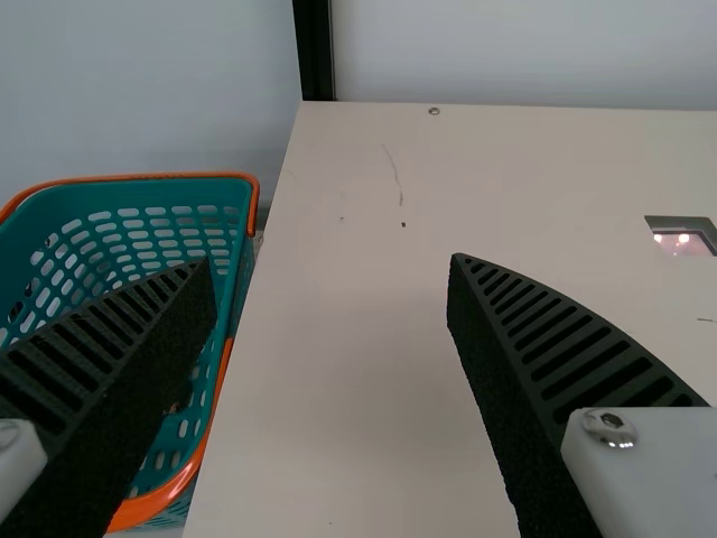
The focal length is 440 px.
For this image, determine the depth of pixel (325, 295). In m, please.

0.352 metres

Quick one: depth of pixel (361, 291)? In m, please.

0.353 metres

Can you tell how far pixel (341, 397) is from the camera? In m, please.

0.296 metres

